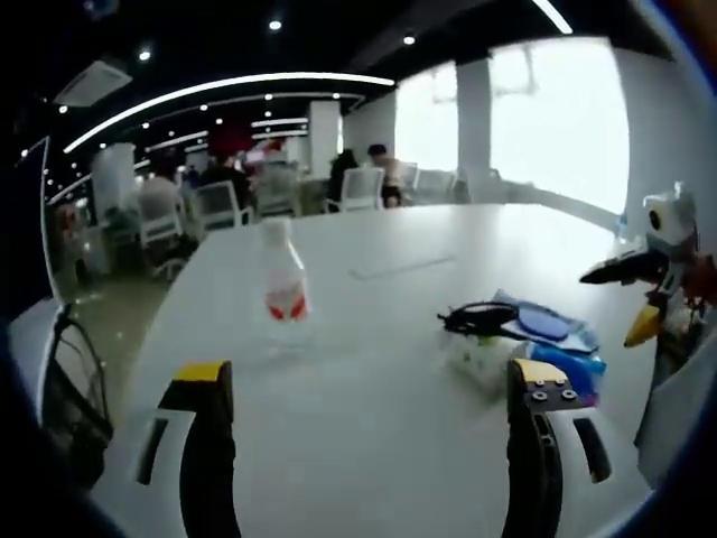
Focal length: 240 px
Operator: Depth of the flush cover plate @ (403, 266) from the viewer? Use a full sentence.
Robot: From the viewpoint of this photo, the flush cover plate @ (403, 266) is 54.3 cm away.
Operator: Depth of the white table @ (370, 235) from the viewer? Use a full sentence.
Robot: From the viewpoint of this photo, the white table @ (370, 235) is 74.7 cm away.
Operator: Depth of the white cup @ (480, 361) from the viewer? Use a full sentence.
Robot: From the viewpoint of this photo, the white cup @ (480, 361) is 21.1 cm away.
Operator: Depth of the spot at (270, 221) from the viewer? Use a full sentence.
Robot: From the viewpoint of this photo, the spot at (270, 221) is 23.6 cm away.
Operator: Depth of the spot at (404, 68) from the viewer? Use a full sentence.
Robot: From the viewpoint of this photo, the spot at (404, 68) is 326.9 cm away.
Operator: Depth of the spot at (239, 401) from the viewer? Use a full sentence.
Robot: From the viewpoint of this photo, the spot at (239, 401) is 20.9 cm away.
